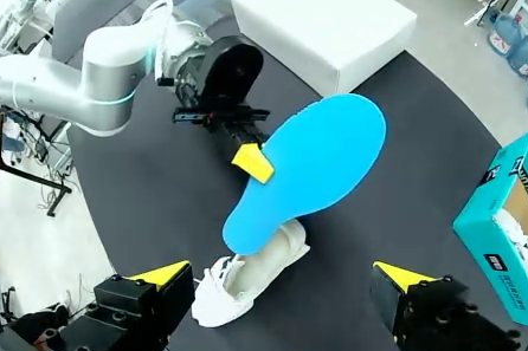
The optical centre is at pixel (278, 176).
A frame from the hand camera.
If the camera's axes are x right, y forward, z up, what are the coordinates of the white shoebox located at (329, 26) relative to the camera, in cm?
(9.9, 45.2, 31.7)
Can you work out the 3D position of the insole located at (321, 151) relative to the camera? Please use x right, y forward, z up and give the numbers in cm.
(3.3, 21.4, 2.1)
Could you estimate the x, y, z coordinates of the shoe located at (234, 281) relative to the camera? I'd like them in cm, and the axes are x right, y forward, z up.
(-8.1, 38.7, -17.8)
